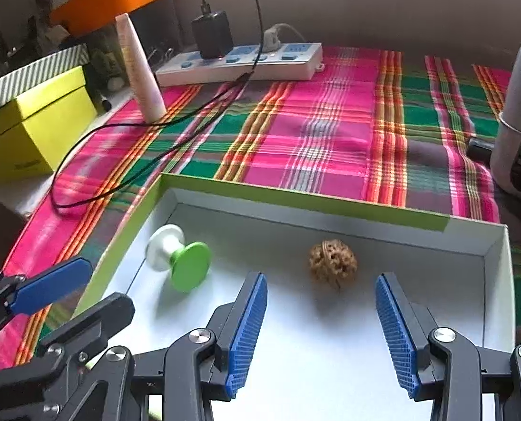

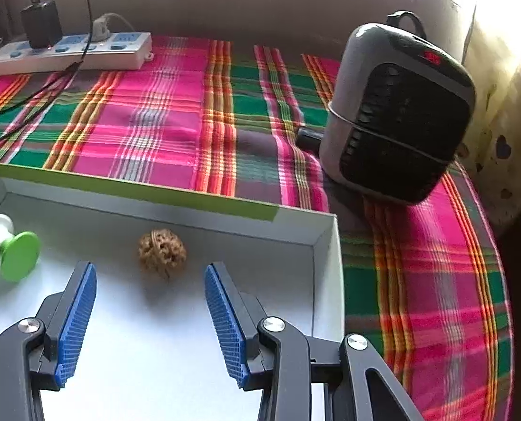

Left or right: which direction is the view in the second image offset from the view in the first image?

Right.

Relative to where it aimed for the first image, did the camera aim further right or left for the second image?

Right.

